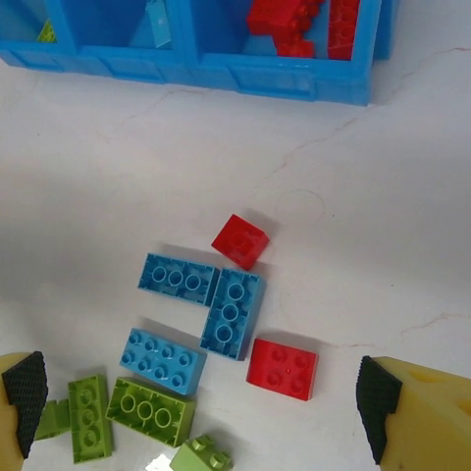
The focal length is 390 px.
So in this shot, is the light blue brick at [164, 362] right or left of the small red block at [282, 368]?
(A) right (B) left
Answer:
B
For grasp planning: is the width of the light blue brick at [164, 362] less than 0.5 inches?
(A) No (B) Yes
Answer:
A
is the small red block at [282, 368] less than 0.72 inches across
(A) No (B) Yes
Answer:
A
